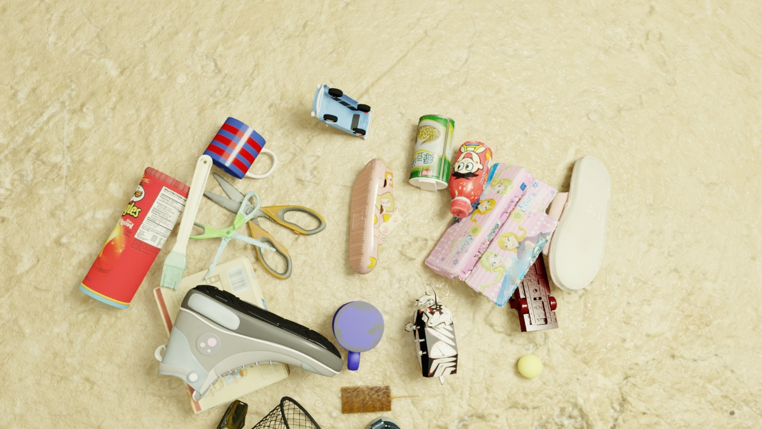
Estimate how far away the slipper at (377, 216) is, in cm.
92.7
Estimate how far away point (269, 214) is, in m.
0.93
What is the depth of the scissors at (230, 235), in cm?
89.1
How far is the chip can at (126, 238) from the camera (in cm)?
87.2
